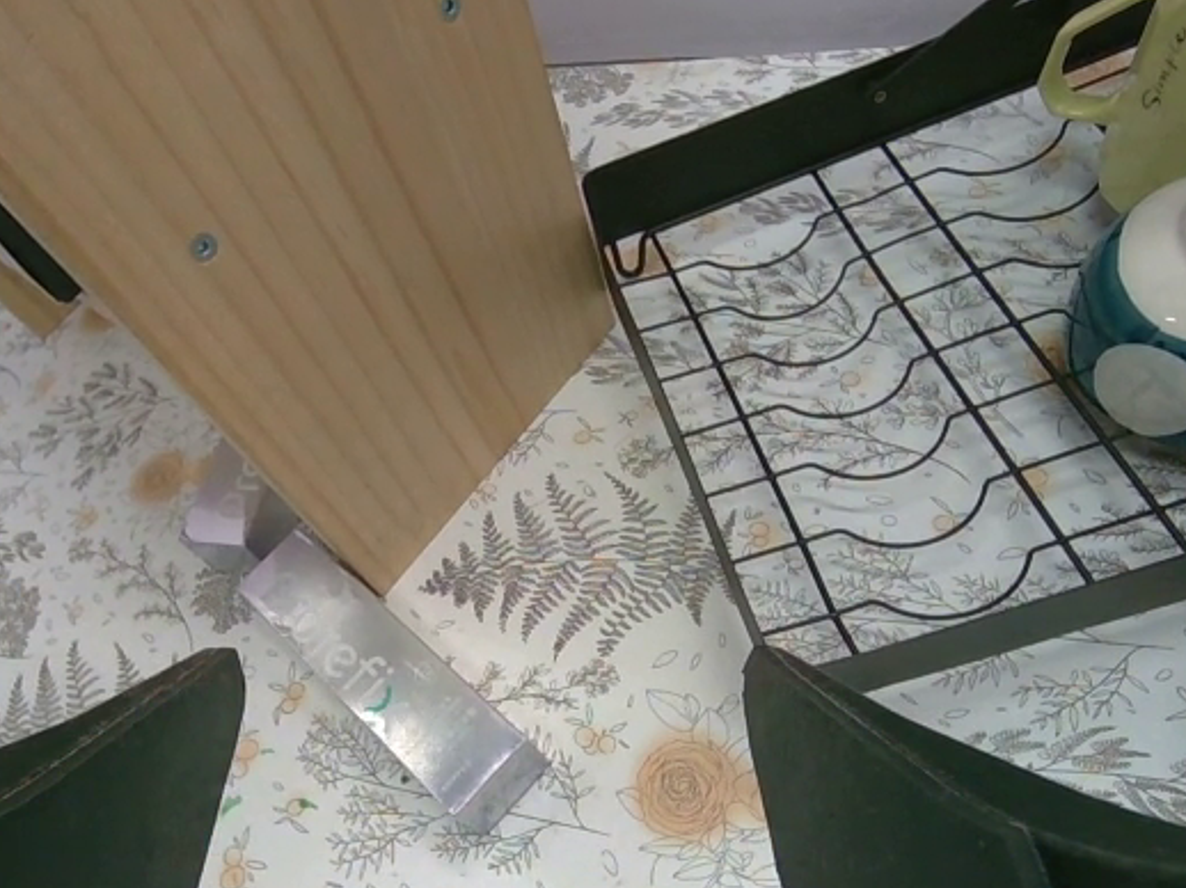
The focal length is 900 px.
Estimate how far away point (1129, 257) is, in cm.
33.6
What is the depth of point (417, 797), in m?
0.405
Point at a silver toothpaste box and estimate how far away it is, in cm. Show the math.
Location: (454, 742)
Edges: (356, 714), (424, 646)
Size in pixels = sqrt((424 - 356)**2 + (714 - 646)**2) = 96 px
True size ~ 4.1 cm
Depth = focal length * true size / size in pixels = 900 * 4.1 / 96 = 38.4 cm
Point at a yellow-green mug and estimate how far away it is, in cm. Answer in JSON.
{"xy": [1166, 120], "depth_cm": 36.5}
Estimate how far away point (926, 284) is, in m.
0.431
